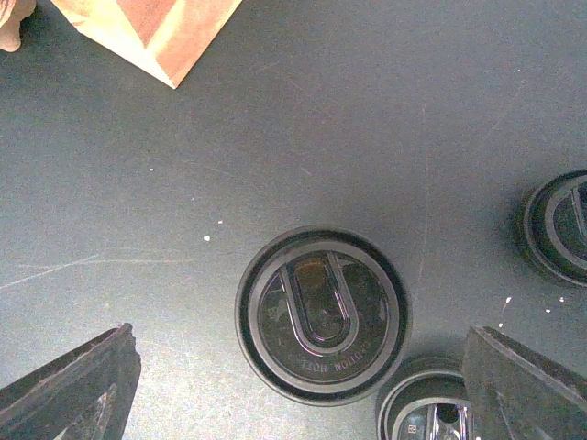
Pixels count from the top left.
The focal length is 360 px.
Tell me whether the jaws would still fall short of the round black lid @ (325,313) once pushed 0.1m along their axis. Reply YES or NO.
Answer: NO
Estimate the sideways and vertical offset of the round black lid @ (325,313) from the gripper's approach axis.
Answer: 0.013m right, 0.043m down
